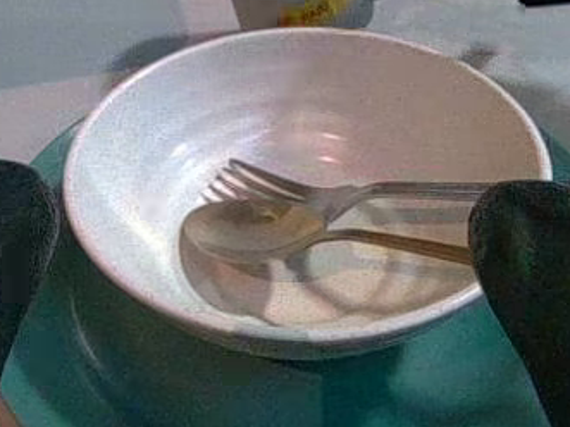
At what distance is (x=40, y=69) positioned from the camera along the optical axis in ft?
1.323

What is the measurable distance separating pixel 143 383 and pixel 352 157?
12.3cm

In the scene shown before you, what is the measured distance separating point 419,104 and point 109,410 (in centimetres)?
16.0

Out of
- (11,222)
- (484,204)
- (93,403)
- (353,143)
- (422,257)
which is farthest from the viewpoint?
(353,143)

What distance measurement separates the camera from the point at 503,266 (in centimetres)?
10.0

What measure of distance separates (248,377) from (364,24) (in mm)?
236

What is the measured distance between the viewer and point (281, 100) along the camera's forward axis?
0.295 meters

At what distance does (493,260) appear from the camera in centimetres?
10.2

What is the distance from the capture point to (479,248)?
105 mm

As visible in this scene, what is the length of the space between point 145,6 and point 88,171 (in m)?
0.254

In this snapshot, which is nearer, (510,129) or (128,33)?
(510,129)

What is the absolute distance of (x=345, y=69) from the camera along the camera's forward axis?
28.9 cm

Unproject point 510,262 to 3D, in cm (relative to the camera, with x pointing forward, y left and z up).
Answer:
(9.8, -3.0, -0.6)

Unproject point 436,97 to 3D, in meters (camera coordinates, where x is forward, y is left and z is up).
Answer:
(0.273, -0.058, 0.045)

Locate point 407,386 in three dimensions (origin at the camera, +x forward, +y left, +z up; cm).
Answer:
(23.2, -3.8, -5.4)

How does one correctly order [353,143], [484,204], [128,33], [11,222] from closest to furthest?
[11,222] → [484,204] → [353,143] → [128,33]

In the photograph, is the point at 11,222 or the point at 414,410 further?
the point at 414,410

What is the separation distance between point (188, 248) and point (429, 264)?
0.086 m

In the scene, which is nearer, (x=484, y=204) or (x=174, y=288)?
(x=484, y=204)

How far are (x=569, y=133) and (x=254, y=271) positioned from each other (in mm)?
173

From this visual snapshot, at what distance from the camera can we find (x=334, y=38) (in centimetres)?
28.7

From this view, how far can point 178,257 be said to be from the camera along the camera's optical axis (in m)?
0.258

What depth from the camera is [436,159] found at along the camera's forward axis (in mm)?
270
